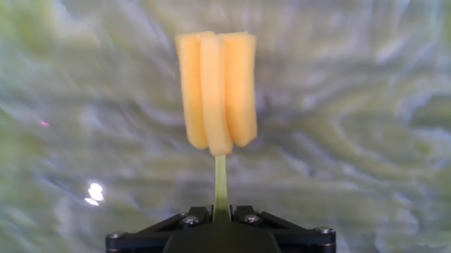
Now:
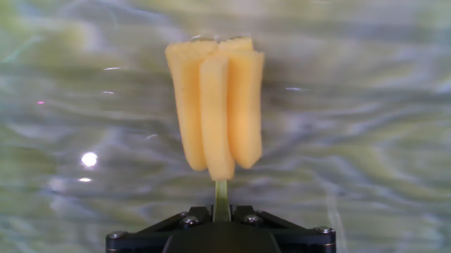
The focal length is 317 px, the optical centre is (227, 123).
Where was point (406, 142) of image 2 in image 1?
[361, 116]
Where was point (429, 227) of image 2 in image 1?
[403, 209]
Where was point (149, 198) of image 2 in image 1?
[135, 183]
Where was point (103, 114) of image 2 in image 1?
[90, 96]
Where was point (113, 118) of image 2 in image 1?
[99, 100]
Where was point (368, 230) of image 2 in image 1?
[344, 214]
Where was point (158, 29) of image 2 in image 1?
[134, 14]
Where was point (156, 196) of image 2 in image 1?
[140, 181]
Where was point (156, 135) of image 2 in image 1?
[137, 116]
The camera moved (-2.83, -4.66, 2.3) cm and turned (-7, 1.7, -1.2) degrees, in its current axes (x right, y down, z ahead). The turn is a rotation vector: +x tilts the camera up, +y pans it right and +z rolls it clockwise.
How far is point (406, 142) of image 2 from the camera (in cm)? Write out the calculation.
Match in image 1: (361, 116)
Lens distortion: small
Without the rotation = (361, 116) rotated by (7, -1.7, 1.2) degrees = (352, 80)
Disparity in y = 80 - 142 = -62 px
Pixels from centre = 80 - 123 = -43 px
Depth = (focal length * move down - pixels from centre * move ahead) / disparity = (317 * (-4.66) - (-43) * 2.3) / (-62) = (-1477.22 - (-98.9)) / (-62) = -1378.32 / (-62) = 22.2 cm
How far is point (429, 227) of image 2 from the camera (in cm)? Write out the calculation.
Match in image 1: (403, 209)
Lens distortion: small
Without the rotation = (403, 209) rotated by (7, -1.7, 1.2) degrees = (385, 171)
Disparity in y = 171 - 227 = -56 px
Pixels from centre = 171 - 123 = 48 px
Depth = (focal length * move down - pixels from centre * move ahead) / disparity = (317 * (-4.66) - 48 * 2.3) / (-56) = (-1477.22 - 110.4) / (-56) = -1587.62 / (-56) = 28.4 cm
